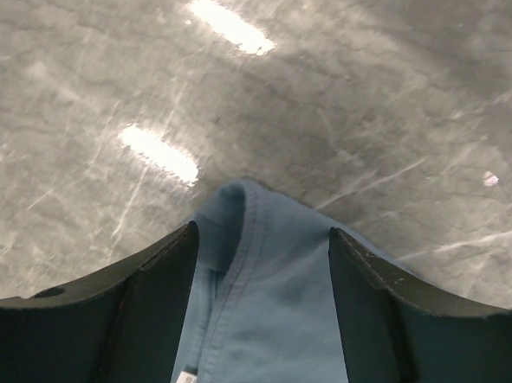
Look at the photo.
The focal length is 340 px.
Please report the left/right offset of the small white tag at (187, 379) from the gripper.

Estimate: 0.042 m left.

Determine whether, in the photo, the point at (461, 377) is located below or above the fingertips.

The point at (461, 377) appears below the fingertips in the photo.

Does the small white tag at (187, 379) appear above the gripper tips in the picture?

No.

